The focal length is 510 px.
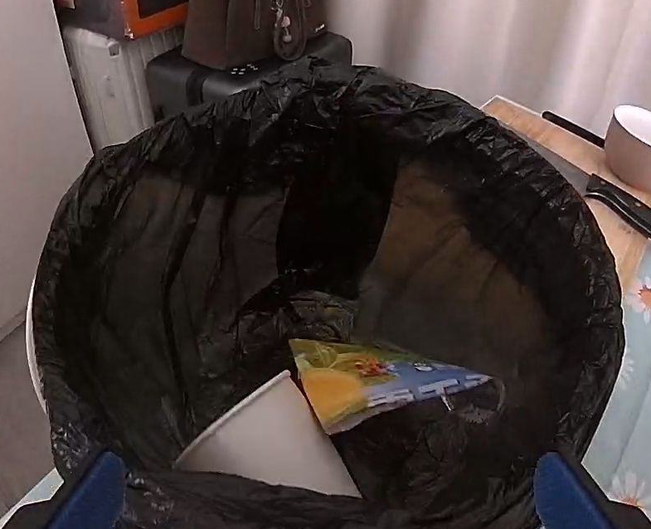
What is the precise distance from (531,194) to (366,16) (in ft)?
3.08

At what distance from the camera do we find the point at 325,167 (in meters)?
0.30

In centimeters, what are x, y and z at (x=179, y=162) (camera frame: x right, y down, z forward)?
(-7.8, -5.6, 26.5)

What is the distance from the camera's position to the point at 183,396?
1.017 feet

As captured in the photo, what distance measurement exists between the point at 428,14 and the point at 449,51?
8.8cm

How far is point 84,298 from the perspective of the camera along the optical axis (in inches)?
8.38

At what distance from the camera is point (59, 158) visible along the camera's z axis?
1144 millimetres

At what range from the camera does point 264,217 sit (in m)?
0.33

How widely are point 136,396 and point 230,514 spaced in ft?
0.54

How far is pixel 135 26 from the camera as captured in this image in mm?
866

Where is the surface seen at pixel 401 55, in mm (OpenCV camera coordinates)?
(164, -459, 1043)

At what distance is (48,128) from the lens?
1076 mm

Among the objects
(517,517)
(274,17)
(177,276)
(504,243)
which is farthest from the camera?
(274,17)

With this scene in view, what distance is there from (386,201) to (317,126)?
0.229 feet

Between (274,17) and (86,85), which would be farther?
(86,85)

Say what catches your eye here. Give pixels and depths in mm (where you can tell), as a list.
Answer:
- colourful snack packet (386, 387)
- beige mug (644, 151): 468 mm
- white paper cup (269, 436)
- black bag (593, 265): 192 mm

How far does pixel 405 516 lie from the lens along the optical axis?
4.70 inches
